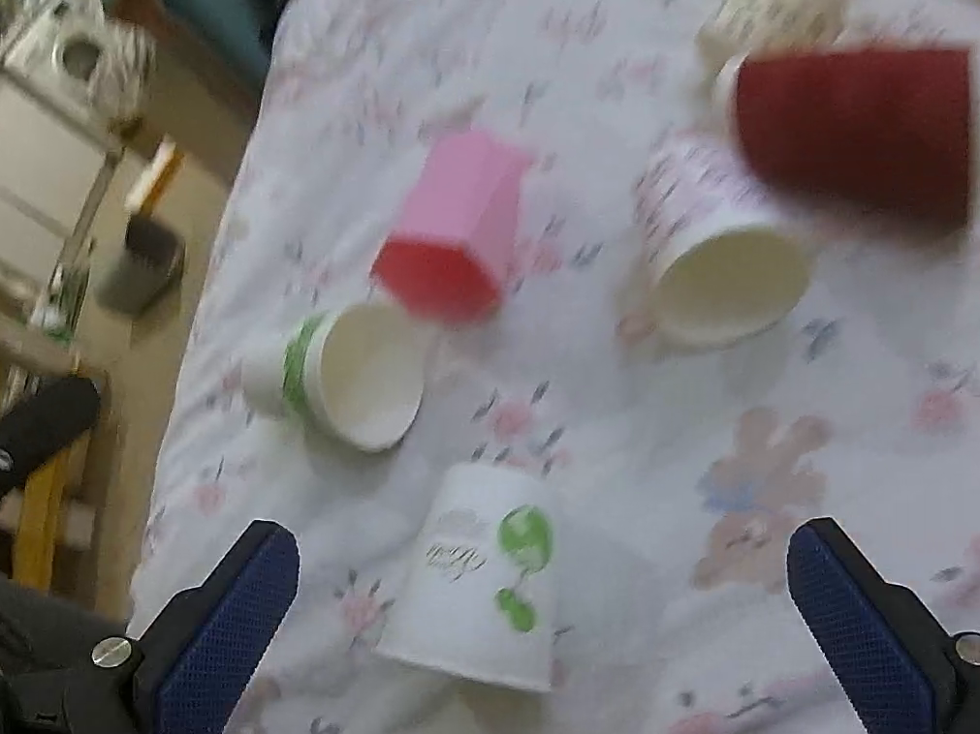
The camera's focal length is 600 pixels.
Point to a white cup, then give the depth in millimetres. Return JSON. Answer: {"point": [474, 583], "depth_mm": 196}
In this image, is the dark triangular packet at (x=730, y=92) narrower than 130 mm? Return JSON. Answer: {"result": null}
